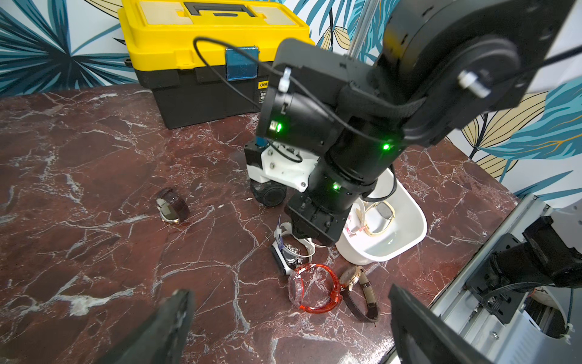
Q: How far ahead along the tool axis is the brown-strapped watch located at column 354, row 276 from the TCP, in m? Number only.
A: 0.146
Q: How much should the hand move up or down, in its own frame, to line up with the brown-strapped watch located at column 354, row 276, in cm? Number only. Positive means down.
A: +16.5
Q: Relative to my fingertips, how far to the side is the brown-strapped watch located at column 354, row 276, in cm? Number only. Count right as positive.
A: +9.5
